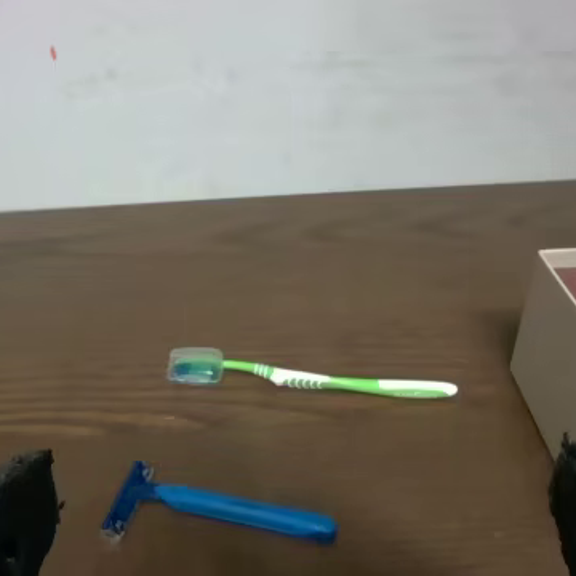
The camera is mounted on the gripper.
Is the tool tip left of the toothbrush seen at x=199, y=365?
No.
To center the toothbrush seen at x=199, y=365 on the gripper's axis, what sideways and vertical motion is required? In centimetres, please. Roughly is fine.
Left by 6 cm, then down by 13 cm.
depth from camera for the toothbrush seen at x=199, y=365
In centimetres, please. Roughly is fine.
35 cm.
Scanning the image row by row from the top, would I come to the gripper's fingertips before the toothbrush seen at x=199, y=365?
No.
